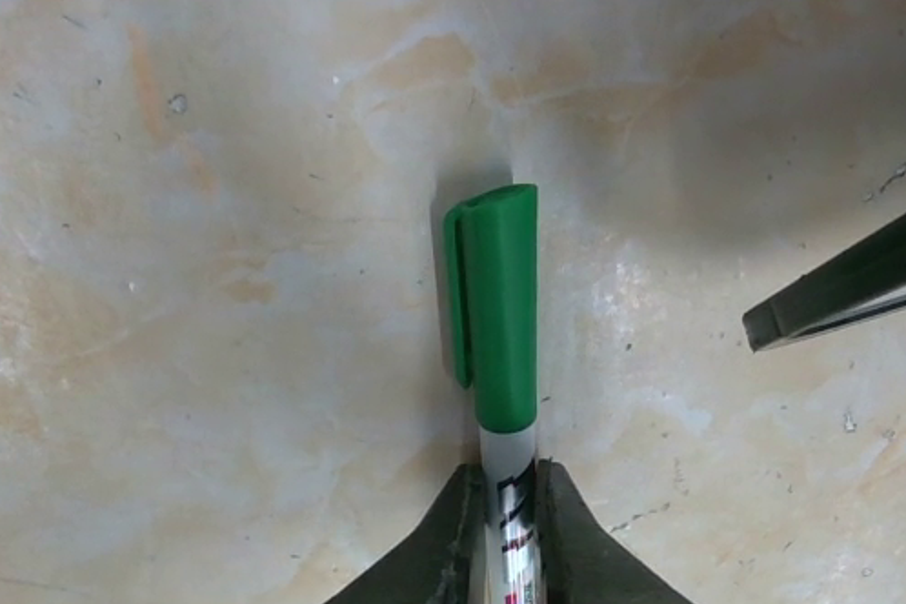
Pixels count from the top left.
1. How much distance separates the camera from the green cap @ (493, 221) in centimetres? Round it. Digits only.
12
